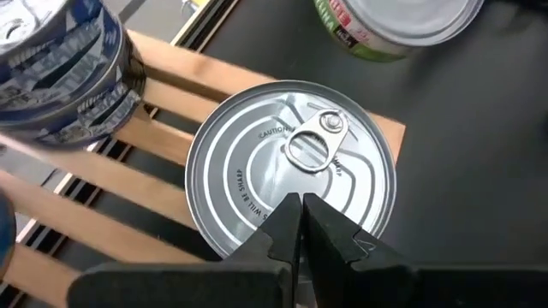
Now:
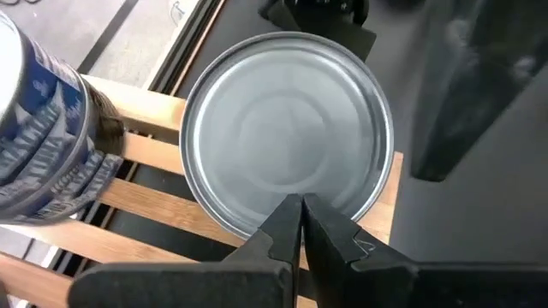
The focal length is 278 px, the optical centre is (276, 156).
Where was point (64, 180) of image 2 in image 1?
[90, 103]
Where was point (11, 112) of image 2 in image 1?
[63, 15]
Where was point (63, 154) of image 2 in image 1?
[95, 75]
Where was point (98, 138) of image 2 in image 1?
[126, 73]
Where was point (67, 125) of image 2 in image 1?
[104, 47]
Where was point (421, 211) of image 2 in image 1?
[412, 211]
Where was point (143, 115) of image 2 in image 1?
[167, 66]
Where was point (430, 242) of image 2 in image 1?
[417, 240]
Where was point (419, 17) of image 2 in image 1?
hidden
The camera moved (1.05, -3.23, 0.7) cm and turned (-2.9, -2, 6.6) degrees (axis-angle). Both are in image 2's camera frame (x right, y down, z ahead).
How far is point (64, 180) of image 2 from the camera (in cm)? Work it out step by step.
Same point in image 1: (90, 103)
Lens distortion: small
Corrected for the turn = (90, 103) rotated by (2.9, 2, -6.6) degrees = (97, 111)
Shift in y = 111 - 180 = -69 px
Pixels from centre = 111 - 156 = -45 px
Depth = (focal length * move down - pixels from centre * move ahead) / shift = (278 * (-3.23) - (-45) * 0.7) / (-69) = (-897.94 - (-31.5)) / (-69) = -866.44 / (-69) = 12.6 cm
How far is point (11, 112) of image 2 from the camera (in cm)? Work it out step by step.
Same point in image 1: (63, 15)
Lens distortion: small
Corrected for the turn = (63, 15) rotated by (2.9, 2, -6.6) degrees = (58, 26)
Shift in y = 26 - 112 = -86 px
Pixels from centre = 26 - 156 = -130 px
Depth = (focal length * move down - pixels from centre * move ahead) / shift = (278 * (-3.23) - (-130) * 0.7) / (-86) = (-897.94 - (-91)) / (-86) = -806.94 / (-86) = 9.4 cm
